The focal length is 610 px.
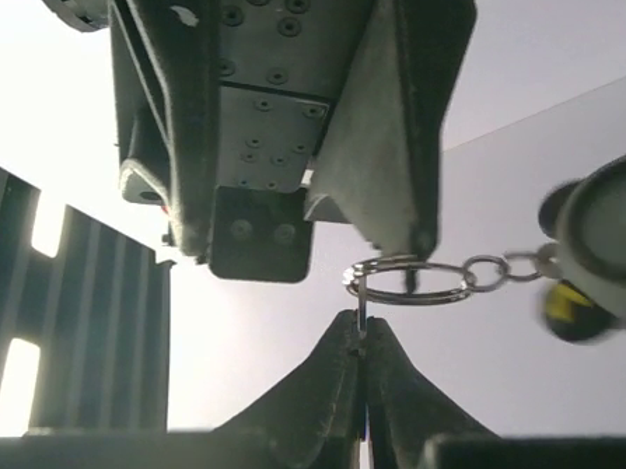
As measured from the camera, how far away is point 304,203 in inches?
9.28

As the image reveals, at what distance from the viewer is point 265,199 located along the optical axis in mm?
235

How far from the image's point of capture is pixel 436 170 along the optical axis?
109 mm

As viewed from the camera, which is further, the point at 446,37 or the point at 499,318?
the point at 499,318

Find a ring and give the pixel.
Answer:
[408,282]

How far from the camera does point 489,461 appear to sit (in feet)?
0.104

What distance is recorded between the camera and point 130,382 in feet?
12.518

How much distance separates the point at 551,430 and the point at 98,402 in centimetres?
340.4

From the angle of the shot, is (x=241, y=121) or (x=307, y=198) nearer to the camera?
(x=241, y=121)

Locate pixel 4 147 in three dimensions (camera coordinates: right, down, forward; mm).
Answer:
(-407, -115, 849)

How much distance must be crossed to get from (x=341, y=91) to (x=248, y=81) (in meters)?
0.027

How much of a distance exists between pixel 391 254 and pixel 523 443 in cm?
8.3

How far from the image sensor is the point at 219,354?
0.982m

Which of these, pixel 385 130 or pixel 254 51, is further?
pixel 254 51

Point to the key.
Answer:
(363,318)

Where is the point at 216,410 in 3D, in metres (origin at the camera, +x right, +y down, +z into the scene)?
(-0.144, 0.268, 0.932)

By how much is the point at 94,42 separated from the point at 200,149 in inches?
26.96

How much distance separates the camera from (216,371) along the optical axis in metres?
0.967

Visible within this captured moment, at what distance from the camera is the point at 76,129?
832mm
